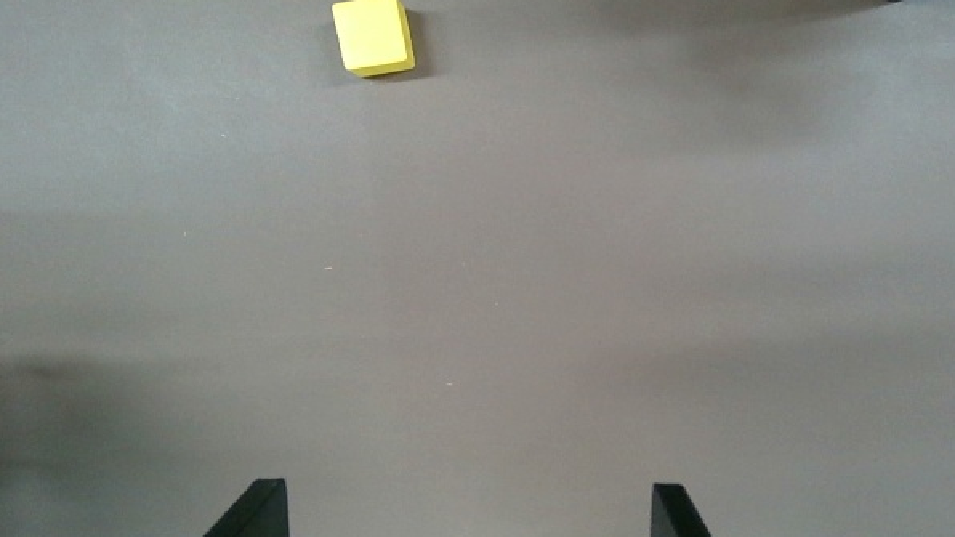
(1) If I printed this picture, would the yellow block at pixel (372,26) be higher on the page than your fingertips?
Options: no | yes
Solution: yes
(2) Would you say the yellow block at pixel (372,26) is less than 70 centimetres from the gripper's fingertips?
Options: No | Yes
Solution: Yes
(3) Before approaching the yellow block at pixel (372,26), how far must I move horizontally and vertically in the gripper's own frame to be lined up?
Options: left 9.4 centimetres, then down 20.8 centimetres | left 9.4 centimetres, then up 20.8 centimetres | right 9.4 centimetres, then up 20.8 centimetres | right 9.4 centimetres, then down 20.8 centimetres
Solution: left 9.4 centimetres, then up 20.8 centimetres
